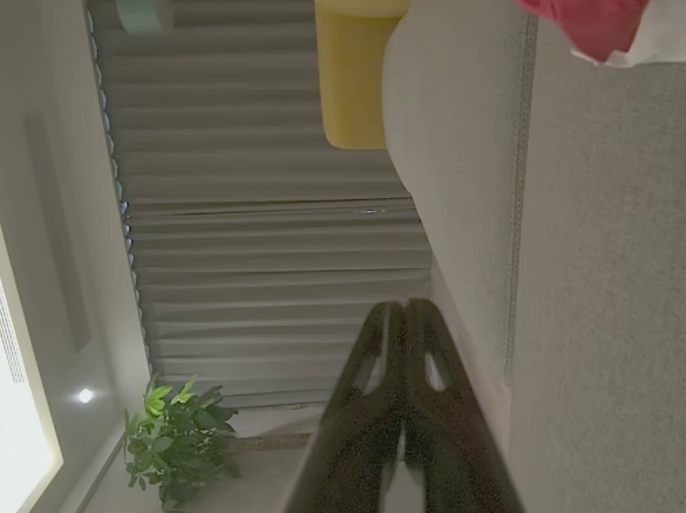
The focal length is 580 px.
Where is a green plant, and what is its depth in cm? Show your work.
Pixel: (181, 429)
Endpoints: (124, 454), (226, 448)
Size in pixels = √((226 − 124)² + (454 − 448)²) = 102 px
Actual size ≈ 58.5 cm
Distance from the camera = focal length × actual size / size in pixels = 580 × 58.5 / 102 = 332.6 cm
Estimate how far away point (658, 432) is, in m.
0.213
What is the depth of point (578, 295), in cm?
28.2
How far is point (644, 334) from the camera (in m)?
0.221
